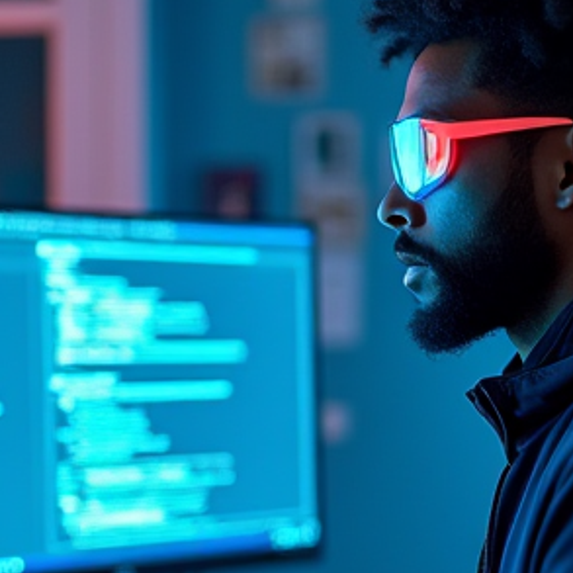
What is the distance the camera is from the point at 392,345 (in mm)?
2635

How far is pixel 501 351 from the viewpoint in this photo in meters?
2.58

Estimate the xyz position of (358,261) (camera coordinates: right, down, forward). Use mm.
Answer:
(145, -50, 2644)

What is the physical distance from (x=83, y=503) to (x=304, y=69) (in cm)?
138

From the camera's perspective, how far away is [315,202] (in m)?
2.66

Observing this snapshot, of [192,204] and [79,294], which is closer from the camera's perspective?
[79,294]

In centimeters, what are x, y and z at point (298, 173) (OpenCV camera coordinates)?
(2, -23, 267)

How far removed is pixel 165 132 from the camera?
2699mm

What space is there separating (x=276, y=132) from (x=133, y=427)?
123 cm

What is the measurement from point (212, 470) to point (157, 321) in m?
0.20

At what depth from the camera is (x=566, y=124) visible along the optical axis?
1.09m

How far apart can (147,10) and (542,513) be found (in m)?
1.96

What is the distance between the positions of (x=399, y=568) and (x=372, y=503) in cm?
14

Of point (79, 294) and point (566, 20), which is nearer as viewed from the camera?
point (566, 20)

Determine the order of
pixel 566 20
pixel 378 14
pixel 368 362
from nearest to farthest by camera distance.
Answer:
pixel 566 20, pixel 378 14, pixel 368 362

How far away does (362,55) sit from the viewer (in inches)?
105

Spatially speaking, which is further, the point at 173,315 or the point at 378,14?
the point at 173,315

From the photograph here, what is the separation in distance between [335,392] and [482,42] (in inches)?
61.4

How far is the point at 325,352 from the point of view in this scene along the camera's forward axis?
265 centimetres

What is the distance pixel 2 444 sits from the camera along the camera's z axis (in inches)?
57.6

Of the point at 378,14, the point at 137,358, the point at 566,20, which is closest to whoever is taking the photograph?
the point at 566,20

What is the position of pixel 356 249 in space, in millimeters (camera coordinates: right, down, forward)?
(142, -73, 2647)

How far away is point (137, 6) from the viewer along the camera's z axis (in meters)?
2.63
